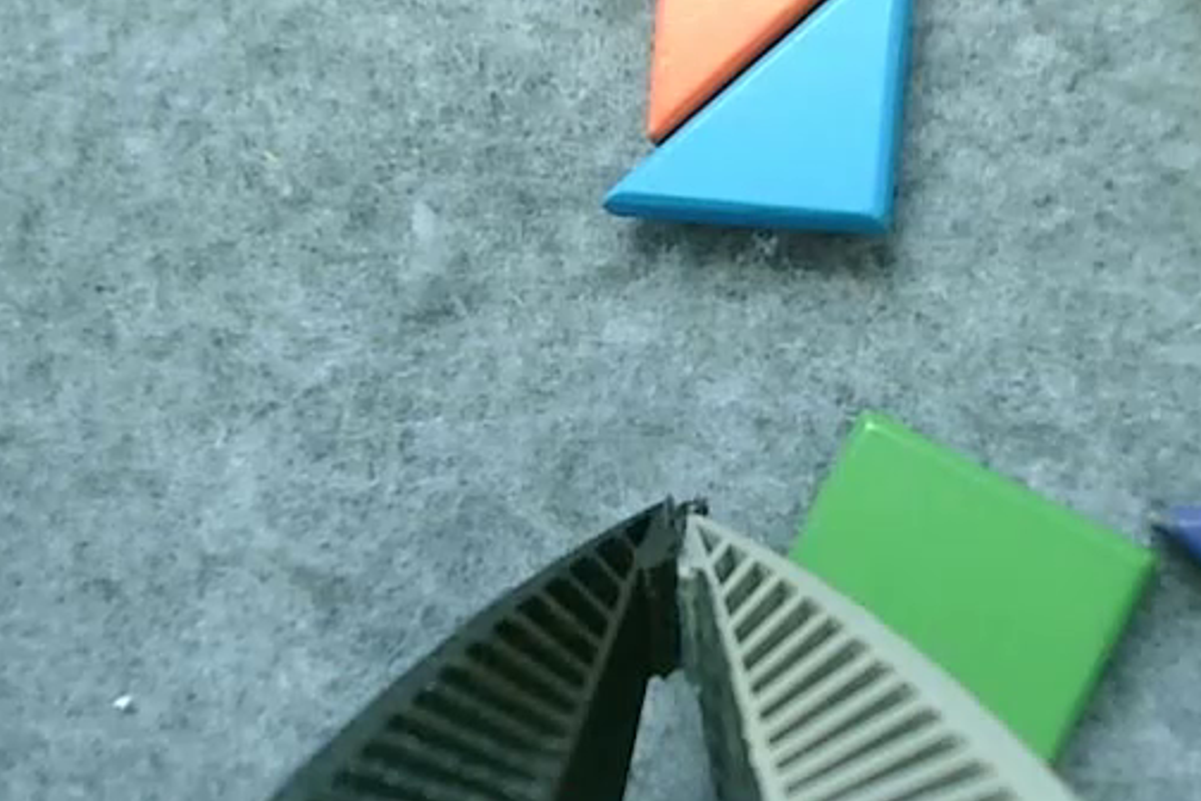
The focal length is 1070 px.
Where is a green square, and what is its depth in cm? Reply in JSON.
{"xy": [1011, 590], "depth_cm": 11.8}
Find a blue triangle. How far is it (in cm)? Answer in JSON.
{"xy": [794, 148], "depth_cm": 12.5}
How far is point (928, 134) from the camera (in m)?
0.131
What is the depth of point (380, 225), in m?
0.142
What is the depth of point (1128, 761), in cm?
12.3
